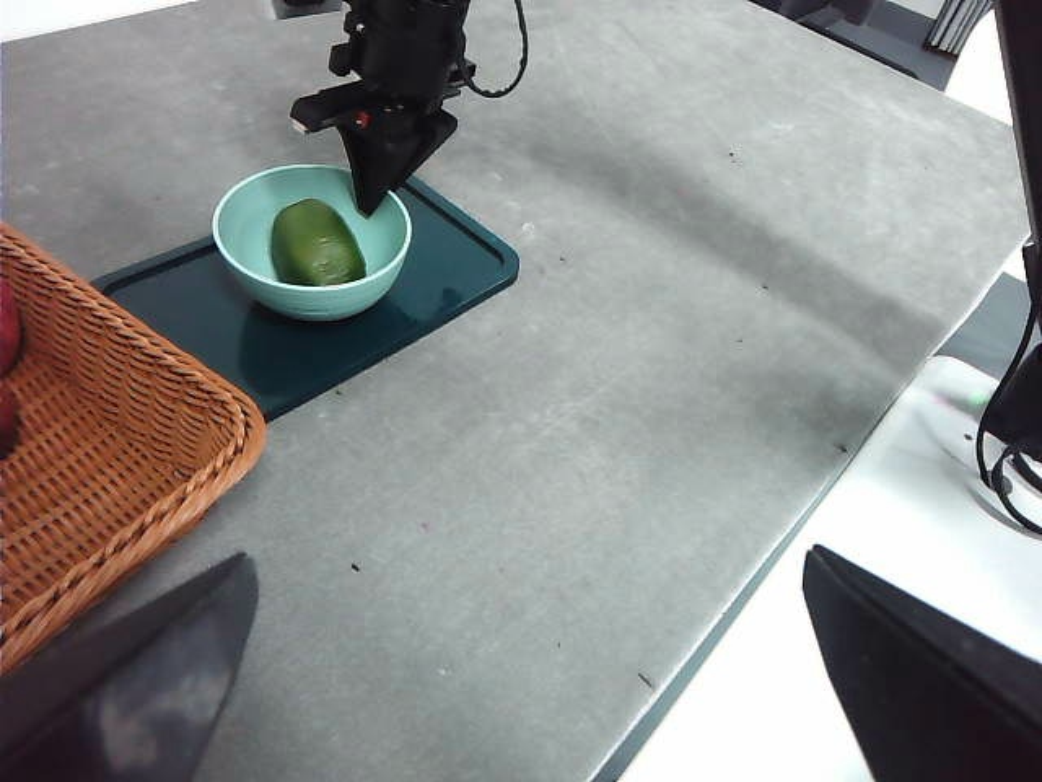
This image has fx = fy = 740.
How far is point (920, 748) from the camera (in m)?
0.09
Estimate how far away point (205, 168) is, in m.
0.61
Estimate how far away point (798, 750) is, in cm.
35.7
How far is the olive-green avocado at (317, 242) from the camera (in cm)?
49.3
